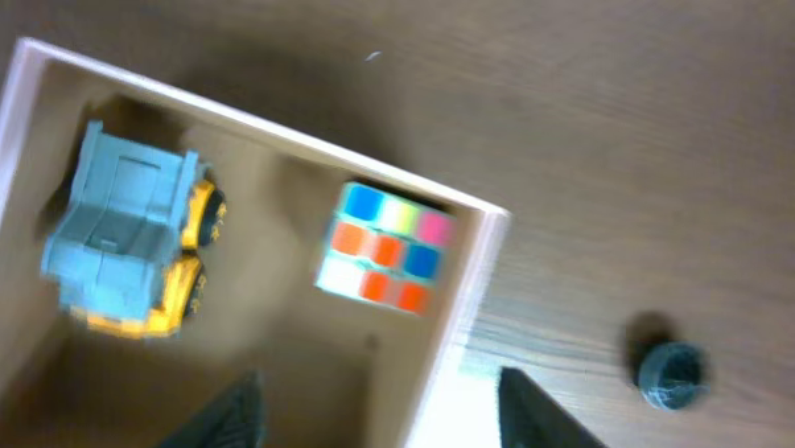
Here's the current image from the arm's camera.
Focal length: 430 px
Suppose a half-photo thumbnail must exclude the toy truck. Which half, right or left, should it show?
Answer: Right.
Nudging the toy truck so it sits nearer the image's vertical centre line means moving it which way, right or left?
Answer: Right.
